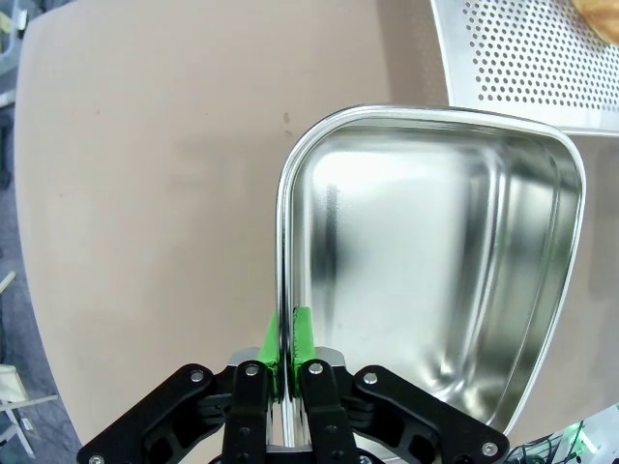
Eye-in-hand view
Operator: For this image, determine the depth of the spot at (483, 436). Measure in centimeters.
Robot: 7.5 centimeters
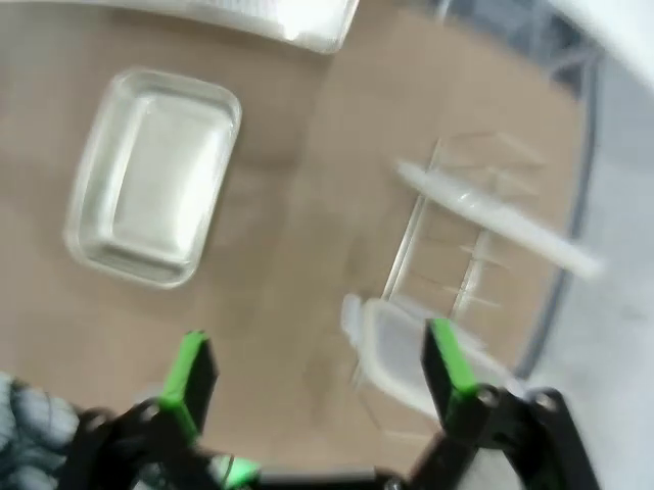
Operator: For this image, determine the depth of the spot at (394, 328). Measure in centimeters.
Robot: 35.7 centimeters
